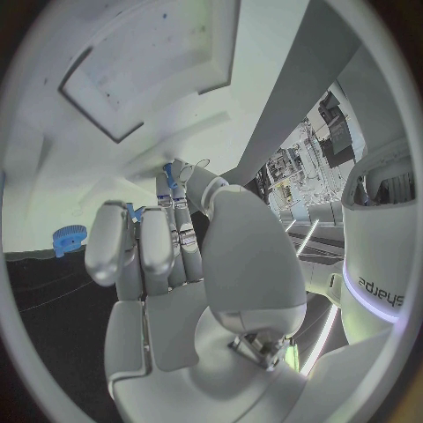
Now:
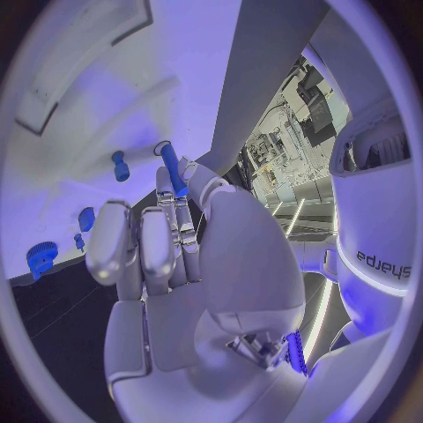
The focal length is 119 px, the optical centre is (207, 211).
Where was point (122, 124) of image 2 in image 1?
[177, 143]
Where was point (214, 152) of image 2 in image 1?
[239, 168]
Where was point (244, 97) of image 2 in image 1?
[274, 126]
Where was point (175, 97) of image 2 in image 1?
[222, 126]
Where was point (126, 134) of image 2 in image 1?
[177, 150]
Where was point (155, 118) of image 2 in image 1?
[203, 141]
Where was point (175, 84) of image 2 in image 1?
[224, 116]
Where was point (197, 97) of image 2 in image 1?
[238, 126]
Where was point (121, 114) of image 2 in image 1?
[178, 134]
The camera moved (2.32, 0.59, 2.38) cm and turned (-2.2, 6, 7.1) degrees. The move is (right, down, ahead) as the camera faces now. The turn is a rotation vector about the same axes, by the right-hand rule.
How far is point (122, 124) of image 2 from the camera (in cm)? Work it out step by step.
In image 1: (177, 143)
Lens distortion: too large to triangulate
Depth ~ 7.2 cm
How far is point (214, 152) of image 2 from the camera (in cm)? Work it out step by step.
In image 1: (239, 168)
Lens distortion: too large to triangulate
Depth ~ 28.1 cm
